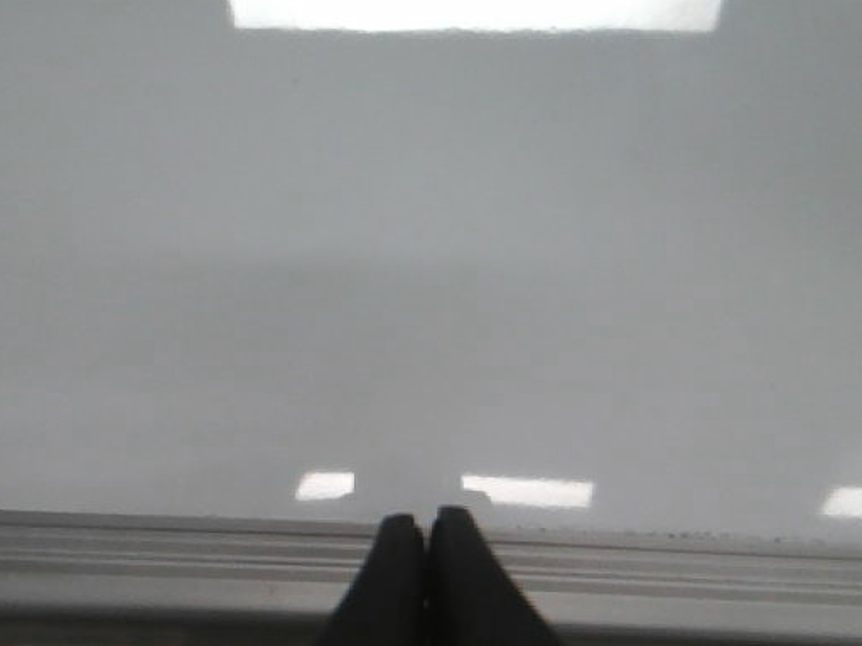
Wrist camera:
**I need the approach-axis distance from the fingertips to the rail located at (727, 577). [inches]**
1.8 inches

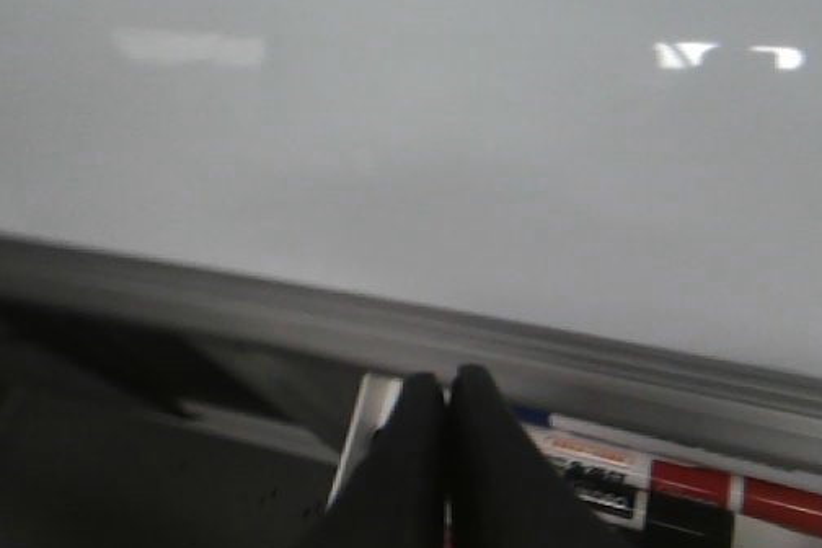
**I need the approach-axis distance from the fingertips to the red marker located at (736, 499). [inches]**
5.5 inches

